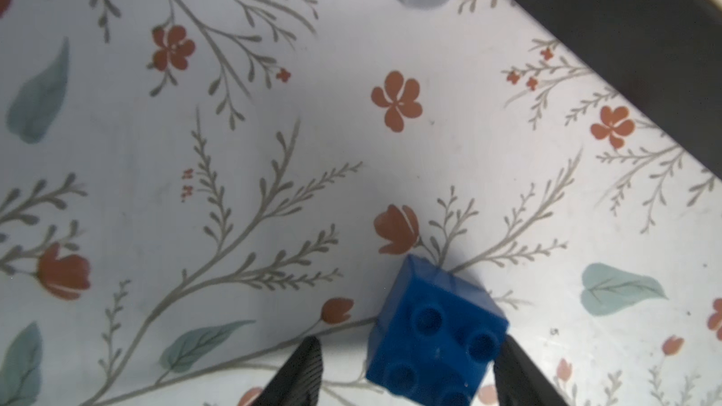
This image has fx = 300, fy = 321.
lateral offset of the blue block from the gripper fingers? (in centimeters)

0.9 cm right

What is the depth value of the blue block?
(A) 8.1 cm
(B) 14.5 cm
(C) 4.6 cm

A

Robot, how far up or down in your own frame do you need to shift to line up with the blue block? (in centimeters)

1.6 cm up

